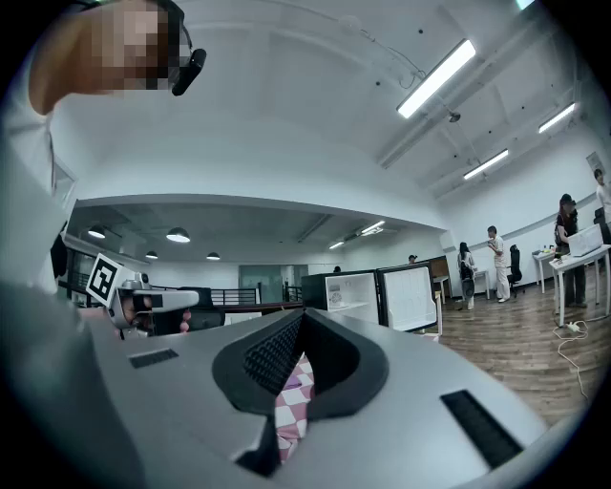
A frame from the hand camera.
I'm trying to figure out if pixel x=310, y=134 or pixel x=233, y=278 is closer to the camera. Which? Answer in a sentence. That's pixel x=310, y=134.
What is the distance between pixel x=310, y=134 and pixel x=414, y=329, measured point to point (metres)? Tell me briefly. About 2.94 m.
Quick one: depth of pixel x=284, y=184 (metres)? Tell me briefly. Close to 1.75 m.
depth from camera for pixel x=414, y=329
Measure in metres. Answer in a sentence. The camera is 0.70 m from pixel x=414, y=329.
